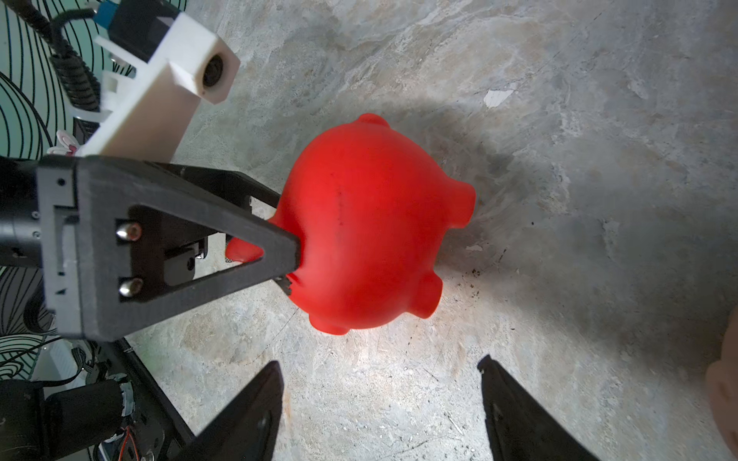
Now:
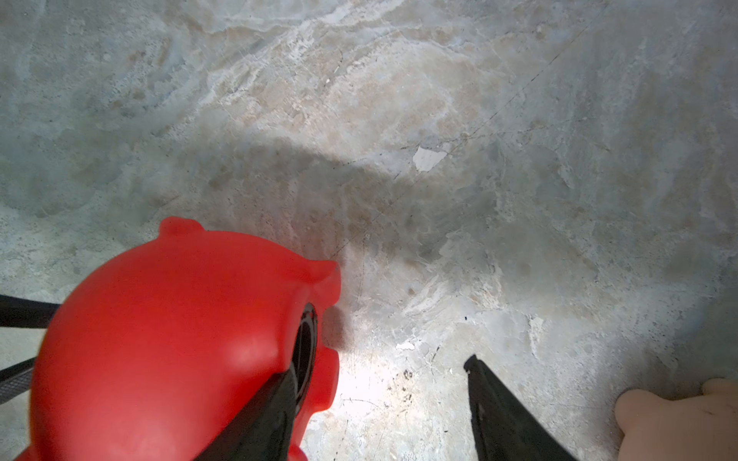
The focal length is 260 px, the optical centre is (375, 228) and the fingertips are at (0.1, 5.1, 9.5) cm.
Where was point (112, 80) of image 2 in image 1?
[294, 89]
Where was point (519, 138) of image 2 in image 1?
[583, 66]
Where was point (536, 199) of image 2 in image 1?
[604, 113]
